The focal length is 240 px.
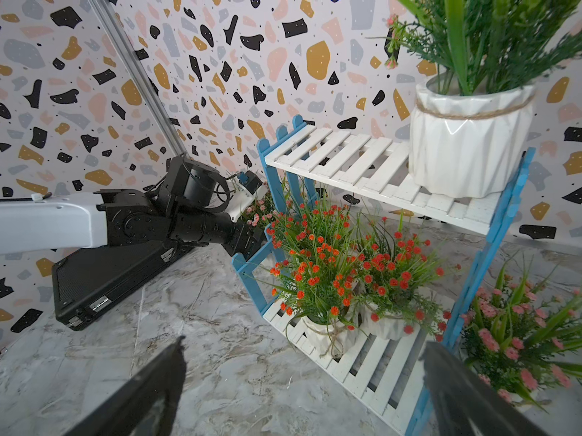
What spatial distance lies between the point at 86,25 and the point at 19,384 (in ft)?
2.507

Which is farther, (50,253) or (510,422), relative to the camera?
(50,253)

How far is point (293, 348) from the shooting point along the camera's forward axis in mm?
430

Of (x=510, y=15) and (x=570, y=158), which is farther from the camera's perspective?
(x=570, y=158)

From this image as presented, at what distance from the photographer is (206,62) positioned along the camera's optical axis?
0.630m

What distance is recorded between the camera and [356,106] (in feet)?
1.675

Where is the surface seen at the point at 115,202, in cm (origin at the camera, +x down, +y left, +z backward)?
(-1.9, 22.7, -33.4)

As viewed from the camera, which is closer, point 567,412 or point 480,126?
point 480,126

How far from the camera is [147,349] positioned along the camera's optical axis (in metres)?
0.495

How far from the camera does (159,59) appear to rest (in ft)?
2.277

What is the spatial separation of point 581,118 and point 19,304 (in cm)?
119.7

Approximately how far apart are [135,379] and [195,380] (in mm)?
433

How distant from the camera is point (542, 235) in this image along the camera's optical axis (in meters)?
0.469

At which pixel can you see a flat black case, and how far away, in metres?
(111, 287), 0.569 metres

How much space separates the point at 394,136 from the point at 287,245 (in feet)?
1.069

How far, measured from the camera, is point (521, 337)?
0.796 feet

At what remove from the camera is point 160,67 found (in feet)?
2.330

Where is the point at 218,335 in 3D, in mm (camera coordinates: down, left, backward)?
(211, 138, -480)

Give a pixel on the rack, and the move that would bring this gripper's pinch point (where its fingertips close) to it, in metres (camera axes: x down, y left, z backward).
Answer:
(338, 158), offset (-0.119, -0.054, -0.209)
